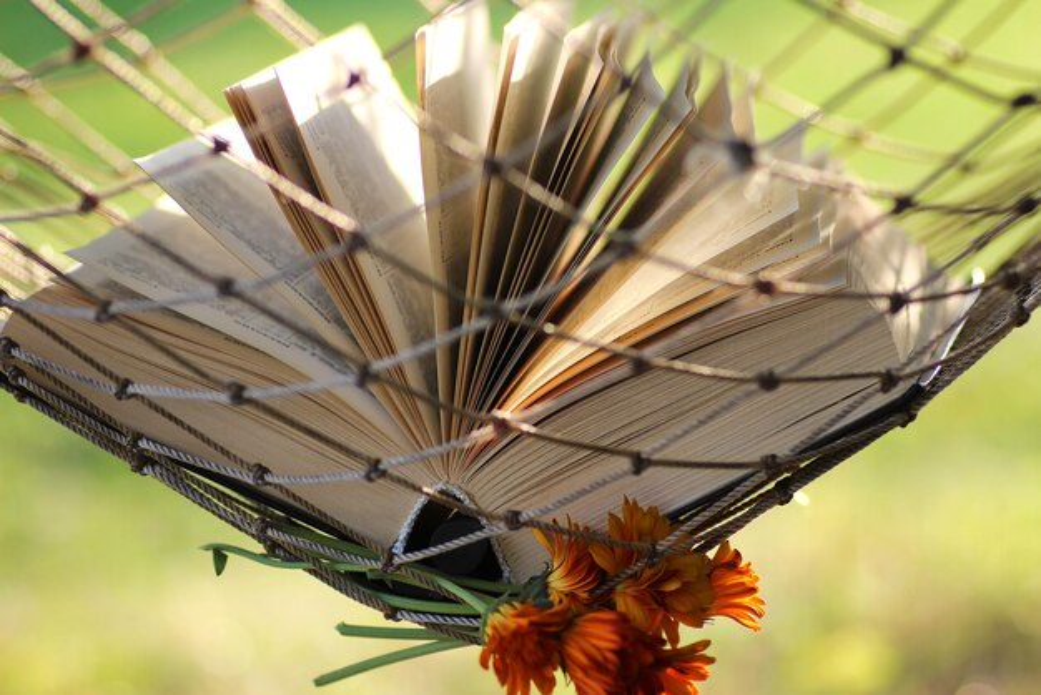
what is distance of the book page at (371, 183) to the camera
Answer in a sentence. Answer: It's roughly 26.1 in from the lens.
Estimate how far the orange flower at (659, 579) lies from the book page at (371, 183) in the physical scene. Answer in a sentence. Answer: They're about 6.0 in apart.
